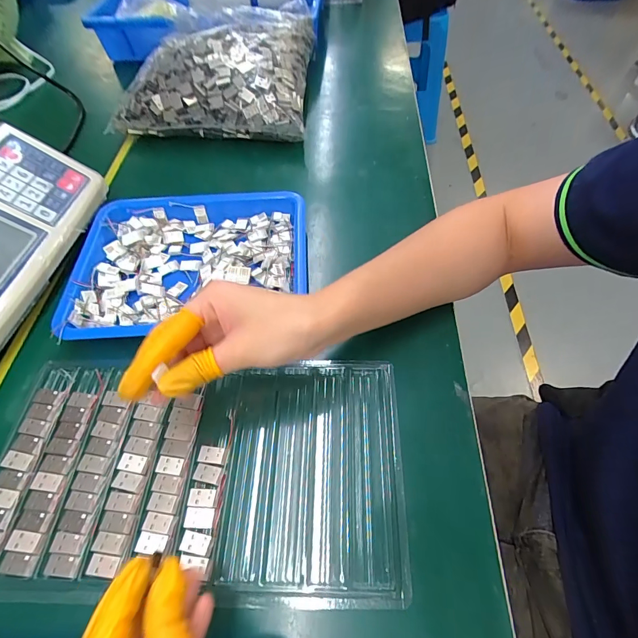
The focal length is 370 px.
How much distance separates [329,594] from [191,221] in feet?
1.181

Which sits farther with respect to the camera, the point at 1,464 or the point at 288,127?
the point at 288,127

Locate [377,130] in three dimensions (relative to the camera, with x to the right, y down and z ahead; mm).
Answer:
(78, -252, 501)

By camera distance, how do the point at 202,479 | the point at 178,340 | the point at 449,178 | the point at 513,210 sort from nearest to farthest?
the point at 178,340 → the point at 202,479 → the point at 513,210 → the point at 449,178

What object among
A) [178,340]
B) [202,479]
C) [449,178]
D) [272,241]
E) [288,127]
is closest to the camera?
[178,340]

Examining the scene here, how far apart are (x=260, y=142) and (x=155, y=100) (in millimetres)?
133

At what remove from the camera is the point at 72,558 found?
0.238 metres

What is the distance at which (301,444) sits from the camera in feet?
0.929

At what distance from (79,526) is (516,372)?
1.206 m

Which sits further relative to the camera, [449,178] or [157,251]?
[449,178]

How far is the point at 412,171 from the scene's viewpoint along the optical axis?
456 millimetres

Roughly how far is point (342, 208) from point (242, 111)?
0.586 ft

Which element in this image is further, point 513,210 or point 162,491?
point 513,210

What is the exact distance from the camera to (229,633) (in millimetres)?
219

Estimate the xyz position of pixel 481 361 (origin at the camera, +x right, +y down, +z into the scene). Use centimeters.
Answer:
(52.3, 13.8, 117.7)

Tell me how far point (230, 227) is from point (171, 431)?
0.720 feet

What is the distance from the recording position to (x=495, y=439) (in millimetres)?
434

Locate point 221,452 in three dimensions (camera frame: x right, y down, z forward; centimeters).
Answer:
(-7.1, 9.7, 27.3)

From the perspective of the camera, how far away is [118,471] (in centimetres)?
26.7

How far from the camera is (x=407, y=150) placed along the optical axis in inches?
18.86

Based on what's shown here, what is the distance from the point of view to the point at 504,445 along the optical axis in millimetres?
428

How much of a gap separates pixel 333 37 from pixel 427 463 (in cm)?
87.6

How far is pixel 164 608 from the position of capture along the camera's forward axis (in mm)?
163
